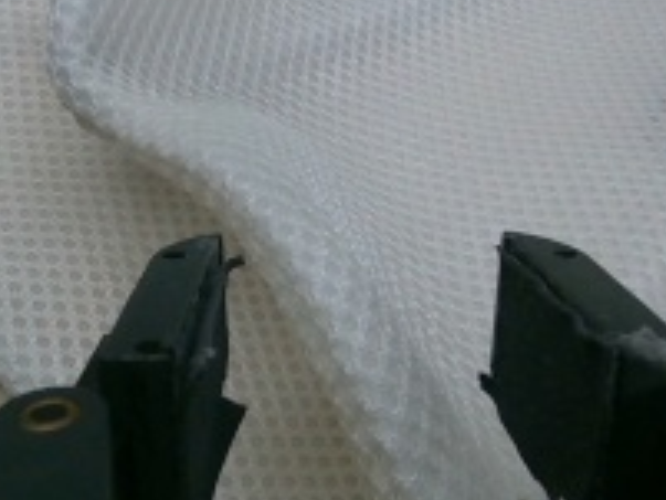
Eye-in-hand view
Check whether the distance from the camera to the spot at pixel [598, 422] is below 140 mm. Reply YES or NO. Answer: YES
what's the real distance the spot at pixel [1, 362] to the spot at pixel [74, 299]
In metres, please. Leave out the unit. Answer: 0.019
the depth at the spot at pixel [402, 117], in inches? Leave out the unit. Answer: 7.7
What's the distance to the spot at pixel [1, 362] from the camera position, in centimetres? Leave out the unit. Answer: 14.3
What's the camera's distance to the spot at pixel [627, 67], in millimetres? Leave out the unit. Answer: 223
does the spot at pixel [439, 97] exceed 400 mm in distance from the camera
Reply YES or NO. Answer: NO
